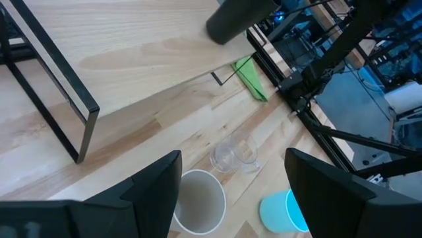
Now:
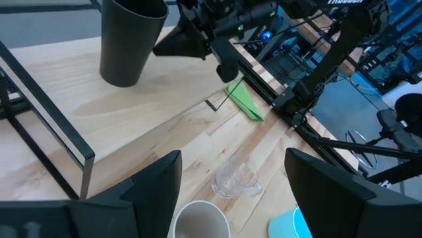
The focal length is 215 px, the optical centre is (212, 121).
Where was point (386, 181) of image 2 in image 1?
[378, 175]
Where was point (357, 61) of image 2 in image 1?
[368, 54]
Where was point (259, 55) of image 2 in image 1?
[270, 35]
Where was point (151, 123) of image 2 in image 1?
[159, 86]
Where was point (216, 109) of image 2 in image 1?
[222, 83]
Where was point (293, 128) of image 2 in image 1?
[295, 113]
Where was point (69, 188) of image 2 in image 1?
[69, 144]
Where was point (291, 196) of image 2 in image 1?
[286, 180]
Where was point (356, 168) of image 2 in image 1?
[351, 160]
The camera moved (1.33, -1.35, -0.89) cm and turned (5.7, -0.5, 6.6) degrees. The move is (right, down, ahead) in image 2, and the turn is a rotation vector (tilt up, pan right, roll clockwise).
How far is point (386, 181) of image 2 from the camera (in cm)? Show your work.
Same point in image 1: (378, 175)
Lens distortion: small
Without the rotation = (378, 175) rotated by (-5.7, 0.5, -6.6) degrees = (392, 178)
Disparity in x = 392 - 386 = 6 px, too small to triangulate
Estimated depth ≈ 68.3 cm
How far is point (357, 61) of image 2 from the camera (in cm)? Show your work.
Same point in image 1: (368, 54)
Lens distortion: small
Without the rotation = (368, 54) rotated by (-5.7, 0.5, -6.6) degrees = (359, 59)
Disparity in x = 359 - 357 = 2 px, too small to triangulate
Estimated depth ≈ 190.0 cm
